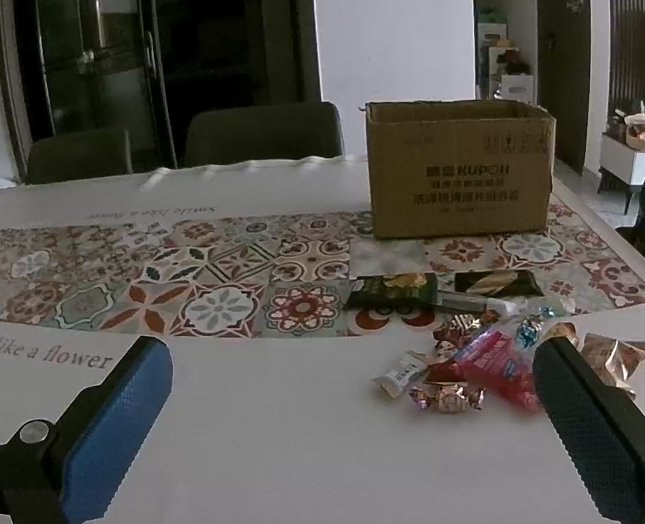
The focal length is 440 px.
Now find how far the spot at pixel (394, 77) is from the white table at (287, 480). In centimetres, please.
151.3 centimetres
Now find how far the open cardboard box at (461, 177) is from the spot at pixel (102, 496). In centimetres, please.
49.3 centimetres
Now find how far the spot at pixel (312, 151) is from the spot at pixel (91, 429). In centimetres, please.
90.7 centimetres
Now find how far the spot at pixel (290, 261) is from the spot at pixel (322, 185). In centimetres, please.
26.4 centimetres
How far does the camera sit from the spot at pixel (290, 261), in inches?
20.8 inches
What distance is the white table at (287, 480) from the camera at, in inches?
10.5 inches
